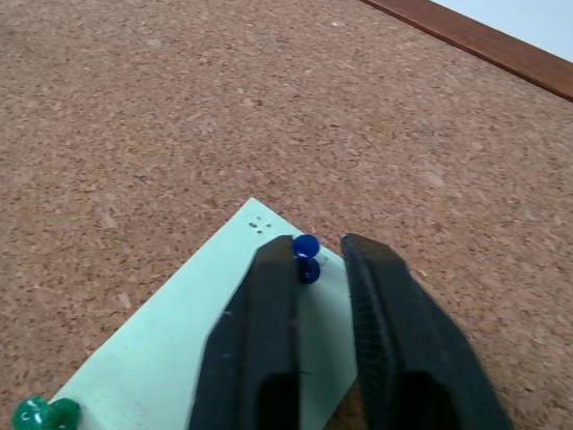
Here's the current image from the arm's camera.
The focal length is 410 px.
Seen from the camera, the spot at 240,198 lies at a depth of 12 centimeters.
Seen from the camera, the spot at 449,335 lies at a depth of 7 centimeters.
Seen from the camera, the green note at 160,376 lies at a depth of 9 centimeters.
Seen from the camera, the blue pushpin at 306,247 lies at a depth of 10 centimeters.
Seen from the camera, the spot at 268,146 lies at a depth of 13 centimeters.
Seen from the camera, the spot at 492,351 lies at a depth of 10 centimeters.
